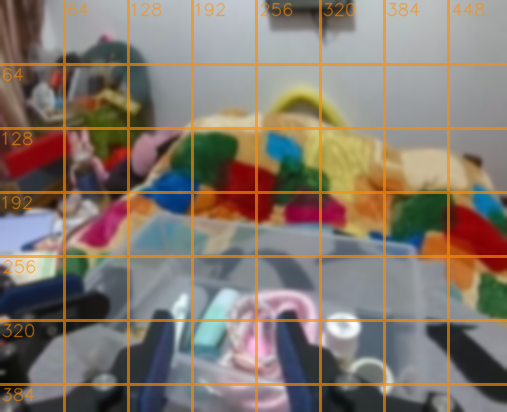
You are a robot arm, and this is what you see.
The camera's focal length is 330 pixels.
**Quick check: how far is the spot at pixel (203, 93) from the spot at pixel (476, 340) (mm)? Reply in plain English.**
Just about 1746 mm.

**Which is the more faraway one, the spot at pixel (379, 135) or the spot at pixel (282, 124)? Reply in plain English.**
The spot at pixel (379, 135) is the farther one.

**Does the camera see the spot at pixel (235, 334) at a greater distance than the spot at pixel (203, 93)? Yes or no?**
No

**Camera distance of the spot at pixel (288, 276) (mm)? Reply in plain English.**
304 mm from the camera.

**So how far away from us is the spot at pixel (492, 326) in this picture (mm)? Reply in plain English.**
Approximately 259 mm.

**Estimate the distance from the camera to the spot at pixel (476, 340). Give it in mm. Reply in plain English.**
236 mm, roughly.

